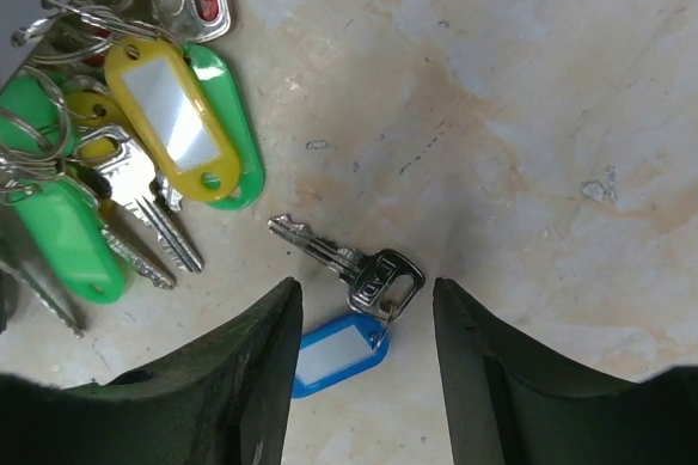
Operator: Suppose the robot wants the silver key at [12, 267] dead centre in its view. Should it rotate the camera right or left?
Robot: left
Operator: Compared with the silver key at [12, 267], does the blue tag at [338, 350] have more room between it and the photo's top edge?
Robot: yes
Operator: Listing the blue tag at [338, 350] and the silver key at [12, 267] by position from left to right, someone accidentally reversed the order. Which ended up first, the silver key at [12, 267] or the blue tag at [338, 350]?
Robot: the blue tag
